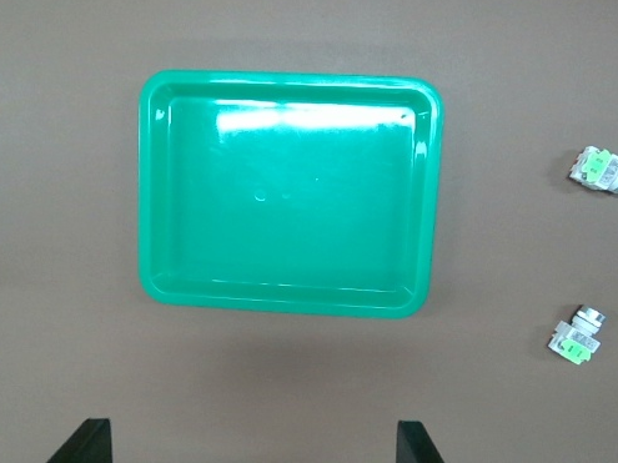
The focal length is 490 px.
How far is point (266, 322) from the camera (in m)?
0.59
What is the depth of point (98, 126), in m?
0.56
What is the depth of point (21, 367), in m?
0.62
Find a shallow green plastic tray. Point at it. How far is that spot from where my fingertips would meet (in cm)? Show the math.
Where the fingertips would meet: pixel (255, 431), depth ≈ 16.4 cm
Shallow green plastic tray: pixel (289, 186), depth ≈ 55.9 cm
Ahead = object depth − fingertip depth = 55.9 − 16.4 = 39.5 cm
Right of the fingertips ≈ 1.4 cm
Down from the fingertips ≈ -13.4 cm
Total distance = √(ahead² + right² + down²) = √(39.5² + 1.4² + (-13.4)²) = 41.7 cm
